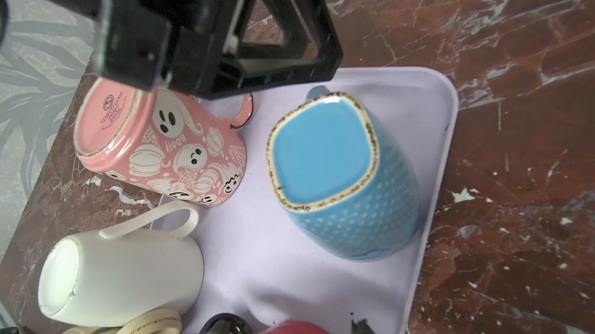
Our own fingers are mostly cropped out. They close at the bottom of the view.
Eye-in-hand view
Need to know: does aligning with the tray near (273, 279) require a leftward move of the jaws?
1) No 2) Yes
2
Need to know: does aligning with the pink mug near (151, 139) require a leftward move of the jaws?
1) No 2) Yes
2
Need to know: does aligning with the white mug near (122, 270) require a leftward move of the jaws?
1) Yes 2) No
1
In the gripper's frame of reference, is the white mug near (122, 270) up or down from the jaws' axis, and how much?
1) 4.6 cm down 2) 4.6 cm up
1
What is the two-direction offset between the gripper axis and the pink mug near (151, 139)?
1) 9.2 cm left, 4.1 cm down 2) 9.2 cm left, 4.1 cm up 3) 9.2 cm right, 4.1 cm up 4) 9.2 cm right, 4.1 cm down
2
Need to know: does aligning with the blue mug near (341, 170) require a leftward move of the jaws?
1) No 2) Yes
1
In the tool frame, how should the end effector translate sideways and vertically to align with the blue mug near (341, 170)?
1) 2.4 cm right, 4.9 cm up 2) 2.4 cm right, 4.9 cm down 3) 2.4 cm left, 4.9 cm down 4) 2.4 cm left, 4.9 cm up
1
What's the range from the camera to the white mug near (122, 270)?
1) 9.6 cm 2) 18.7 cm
2
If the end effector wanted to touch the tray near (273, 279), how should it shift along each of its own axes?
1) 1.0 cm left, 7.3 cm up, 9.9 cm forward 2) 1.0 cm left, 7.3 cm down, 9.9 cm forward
2
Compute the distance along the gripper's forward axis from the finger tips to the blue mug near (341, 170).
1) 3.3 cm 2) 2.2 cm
1
